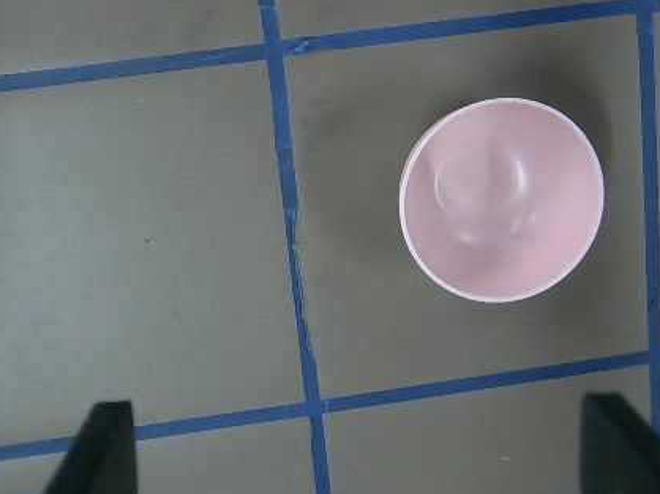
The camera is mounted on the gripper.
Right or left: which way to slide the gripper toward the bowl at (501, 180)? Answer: Right
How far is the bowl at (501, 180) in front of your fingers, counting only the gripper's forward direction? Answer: Approx. 31.4 centimetres
